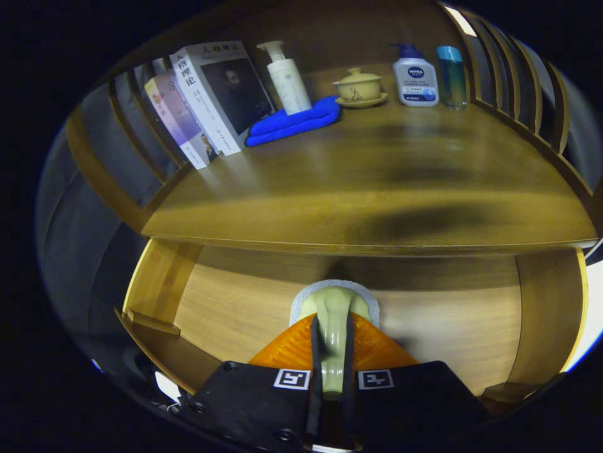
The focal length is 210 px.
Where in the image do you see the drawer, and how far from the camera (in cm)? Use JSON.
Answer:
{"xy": [232, 308], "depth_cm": 23.5}

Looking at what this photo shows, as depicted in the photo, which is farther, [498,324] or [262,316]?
[262,316]

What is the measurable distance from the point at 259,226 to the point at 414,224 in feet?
0.349

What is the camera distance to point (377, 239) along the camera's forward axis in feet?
0.346

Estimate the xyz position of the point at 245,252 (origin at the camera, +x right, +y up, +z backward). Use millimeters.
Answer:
(-79, -41, -280)

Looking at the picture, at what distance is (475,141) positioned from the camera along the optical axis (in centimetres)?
13.0

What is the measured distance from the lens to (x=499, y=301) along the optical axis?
0.380 ft

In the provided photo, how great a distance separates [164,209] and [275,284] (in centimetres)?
21.6

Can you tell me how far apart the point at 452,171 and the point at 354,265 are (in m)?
0.142

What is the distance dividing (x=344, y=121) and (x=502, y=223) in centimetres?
23.7

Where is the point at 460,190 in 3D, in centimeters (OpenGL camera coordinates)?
(10.2, 2.9, -10.3)

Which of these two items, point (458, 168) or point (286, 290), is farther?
point (286, 290)

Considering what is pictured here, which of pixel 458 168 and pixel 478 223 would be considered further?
pixel 458 168

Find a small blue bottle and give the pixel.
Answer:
(451, 75)

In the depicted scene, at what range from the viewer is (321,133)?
0.760 ft

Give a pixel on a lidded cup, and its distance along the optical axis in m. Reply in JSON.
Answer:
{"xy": [360, 86], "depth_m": 0.222}

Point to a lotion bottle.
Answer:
(415,78)

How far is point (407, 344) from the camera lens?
138mm

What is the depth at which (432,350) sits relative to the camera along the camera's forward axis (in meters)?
0.124

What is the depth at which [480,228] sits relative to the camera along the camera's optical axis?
0.260ft

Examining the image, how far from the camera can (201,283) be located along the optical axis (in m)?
0.284

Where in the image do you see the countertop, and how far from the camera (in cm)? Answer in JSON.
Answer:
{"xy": [370, 188], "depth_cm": 13.4}

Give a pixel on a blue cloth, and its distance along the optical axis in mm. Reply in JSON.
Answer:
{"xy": [294, 123], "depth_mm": 246}
